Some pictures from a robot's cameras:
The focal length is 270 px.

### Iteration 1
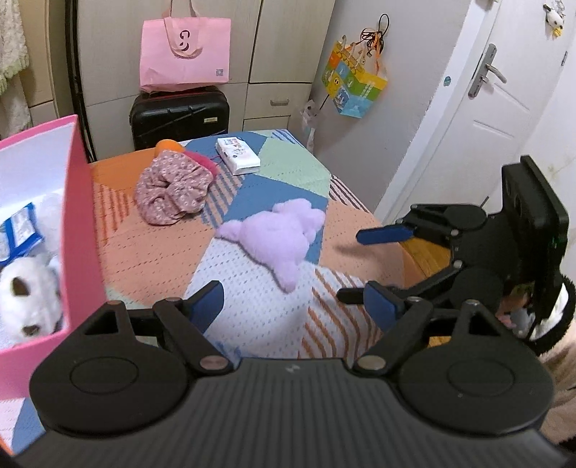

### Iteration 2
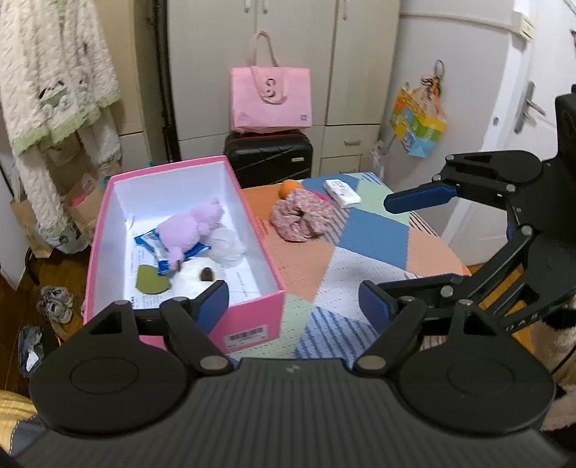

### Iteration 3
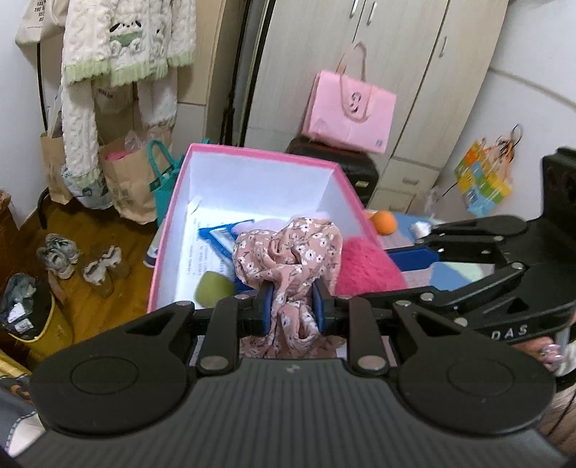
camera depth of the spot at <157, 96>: 88.8 cm.
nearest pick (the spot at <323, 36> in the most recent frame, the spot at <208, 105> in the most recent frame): The spot at <323, 36> in the most recent frame.
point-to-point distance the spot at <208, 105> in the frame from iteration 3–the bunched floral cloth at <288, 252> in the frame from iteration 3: 109.5 cm.
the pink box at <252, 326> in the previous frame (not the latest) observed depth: 25.5 cm.
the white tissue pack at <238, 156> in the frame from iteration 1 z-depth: 37.4 cm.
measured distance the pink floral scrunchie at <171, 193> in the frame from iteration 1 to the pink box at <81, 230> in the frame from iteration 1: 10.6 cm.
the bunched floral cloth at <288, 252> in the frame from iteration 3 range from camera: 14.6 cm.
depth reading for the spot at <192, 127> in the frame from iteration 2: 103.2 cm.
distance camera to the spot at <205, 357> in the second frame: 5.9 cm.
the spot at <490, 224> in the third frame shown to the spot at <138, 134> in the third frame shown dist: 109.4 cm.
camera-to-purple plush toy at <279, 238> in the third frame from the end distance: 27.6 cm.
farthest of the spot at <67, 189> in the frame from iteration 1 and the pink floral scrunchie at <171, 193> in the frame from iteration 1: The pink floral scrunchie at <171, 193> in the frame from iteration 1.
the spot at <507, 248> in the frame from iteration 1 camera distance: 16.1 cm.
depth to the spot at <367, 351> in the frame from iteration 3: 6.3 cm.
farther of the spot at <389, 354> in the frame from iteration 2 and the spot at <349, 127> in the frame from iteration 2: The spot at <349, 127> in the frame from iteration 2.
